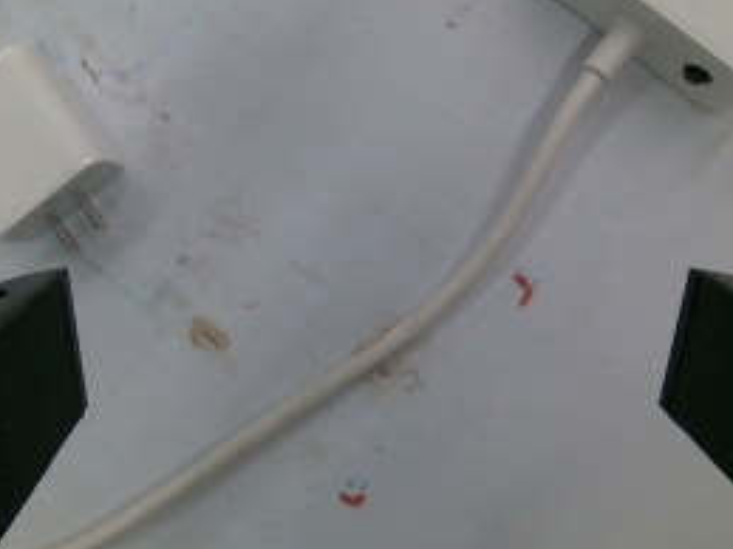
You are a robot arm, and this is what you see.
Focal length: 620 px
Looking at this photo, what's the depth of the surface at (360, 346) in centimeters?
22.1 cm
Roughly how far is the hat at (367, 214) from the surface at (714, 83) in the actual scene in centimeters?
Hat not visible
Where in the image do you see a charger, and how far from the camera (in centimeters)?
(18, 140), 19.6 cm
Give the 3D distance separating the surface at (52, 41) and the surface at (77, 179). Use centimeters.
6.1 cm
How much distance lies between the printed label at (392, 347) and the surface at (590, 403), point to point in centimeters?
Not found
